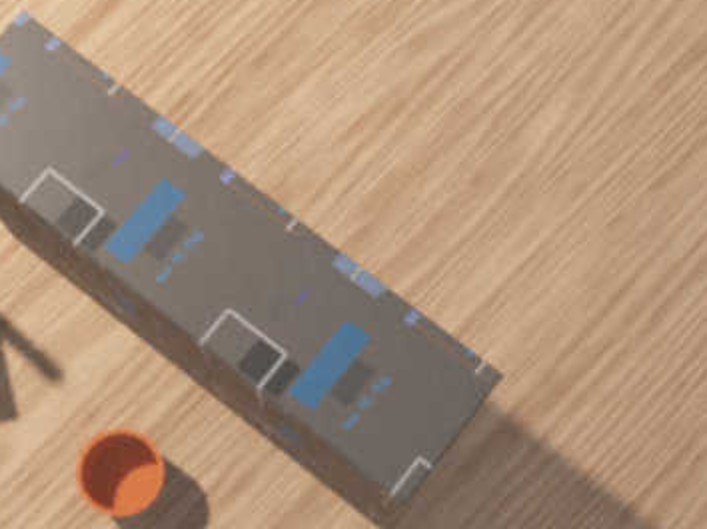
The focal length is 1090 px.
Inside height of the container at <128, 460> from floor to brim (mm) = 14
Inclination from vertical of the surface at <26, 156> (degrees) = 90
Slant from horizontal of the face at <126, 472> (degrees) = 0
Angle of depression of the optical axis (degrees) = 73
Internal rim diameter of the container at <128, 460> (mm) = 31
